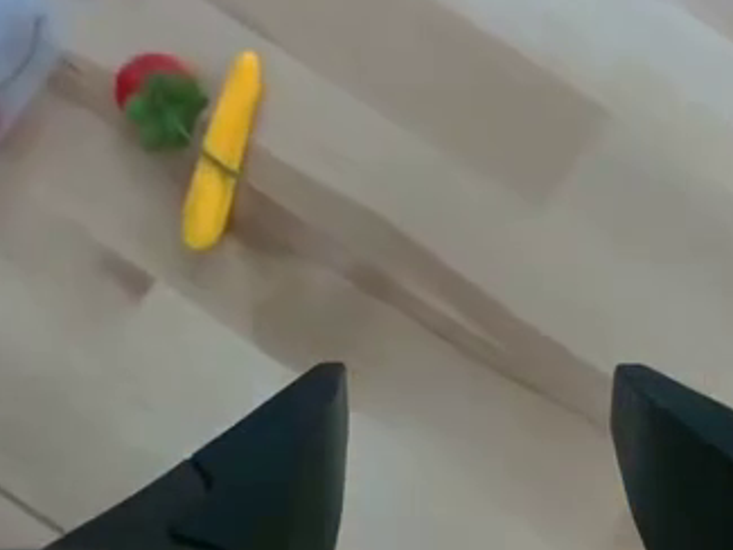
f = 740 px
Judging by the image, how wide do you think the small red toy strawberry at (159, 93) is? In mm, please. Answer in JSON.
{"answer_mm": 23}

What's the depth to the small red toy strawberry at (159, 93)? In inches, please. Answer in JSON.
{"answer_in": 9.1}

